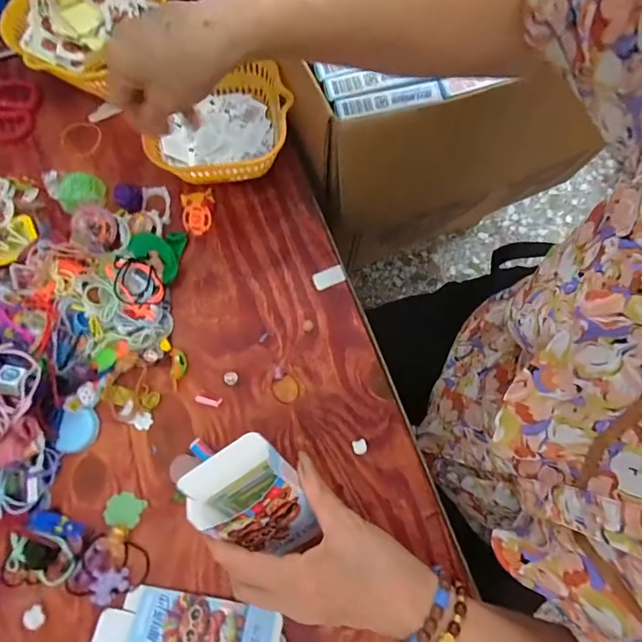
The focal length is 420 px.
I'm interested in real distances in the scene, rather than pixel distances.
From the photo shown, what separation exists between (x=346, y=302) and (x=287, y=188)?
0.141 meters

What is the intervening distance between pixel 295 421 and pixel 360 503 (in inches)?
3.63

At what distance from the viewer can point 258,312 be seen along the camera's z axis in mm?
418

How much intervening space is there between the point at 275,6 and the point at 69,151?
321 mm

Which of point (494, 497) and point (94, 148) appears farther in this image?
point (94, 148)

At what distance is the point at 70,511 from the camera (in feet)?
1.225

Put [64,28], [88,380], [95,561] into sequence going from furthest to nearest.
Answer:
[64,28]
[88,380]
[95,561]

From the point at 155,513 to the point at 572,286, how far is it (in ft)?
1.224

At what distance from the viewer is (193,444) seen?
38.1 centimetres

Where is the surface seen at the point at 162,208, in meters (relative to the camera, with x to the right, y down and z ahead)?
(-0.170, -0.121, 0.457)

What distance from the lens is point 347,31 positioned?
276 millimetres

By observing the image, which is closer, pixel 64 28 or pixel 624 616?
pixel 624 616

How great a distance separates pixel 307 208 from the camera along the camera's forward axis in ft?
1.484

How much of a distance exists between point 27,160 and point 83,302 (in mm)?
201

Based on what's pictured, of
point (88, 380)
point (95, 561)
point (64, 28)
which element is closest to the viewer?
point (95, 561)

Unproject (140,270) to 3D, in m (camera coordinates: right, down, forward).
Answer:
(-0.175, -0.049, 0.411)

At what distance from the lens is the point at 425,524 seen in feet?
1.226

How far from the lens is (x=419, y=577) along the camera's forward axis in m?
0.279

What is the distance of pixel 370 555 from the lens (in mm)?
283

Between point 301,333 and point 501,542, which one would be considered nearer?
point 501,542

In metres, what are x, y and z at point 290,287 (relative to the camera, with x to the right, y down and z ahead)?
(-0.031, -0.033, 0.427)

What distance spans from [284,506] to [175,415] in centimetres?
15.1

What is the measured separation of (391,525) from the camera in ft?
1.221
